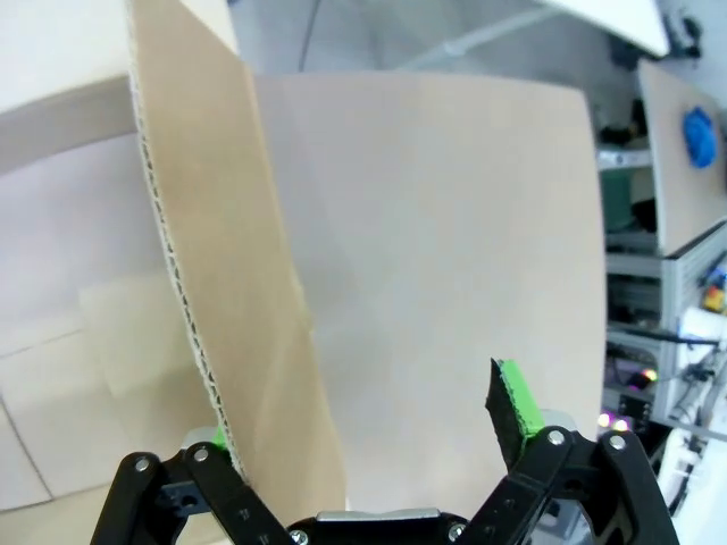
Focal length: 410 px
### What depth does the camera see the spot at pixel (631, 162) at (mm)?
roughly 1034mm

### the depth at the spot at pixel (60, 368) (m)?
roughly 0.233m

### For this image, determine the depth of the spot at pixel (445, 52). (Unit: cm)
roughly 89.1cm

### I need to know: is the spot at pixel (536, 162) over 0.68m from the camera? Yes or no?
no

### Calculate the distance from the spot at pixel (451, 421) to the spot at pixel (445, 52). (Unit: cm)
roughly 86.2cm

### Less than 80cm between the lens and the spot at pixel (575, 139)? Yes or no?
yes

